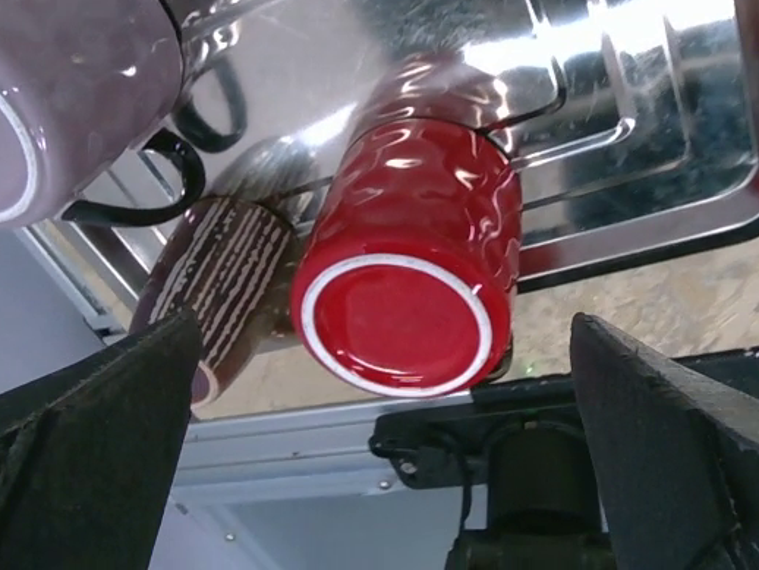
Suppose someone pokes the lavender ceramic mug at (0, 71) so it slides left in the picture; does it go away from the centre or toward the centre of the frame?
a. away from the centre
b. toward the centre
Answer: a.
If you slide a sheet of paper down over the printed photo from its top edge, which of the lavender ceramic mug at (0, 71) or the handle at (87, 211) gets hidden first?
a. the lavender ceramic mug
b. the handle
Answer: a.
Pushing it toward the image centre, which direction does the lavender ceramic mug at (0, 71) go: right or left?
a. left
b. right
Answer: b.
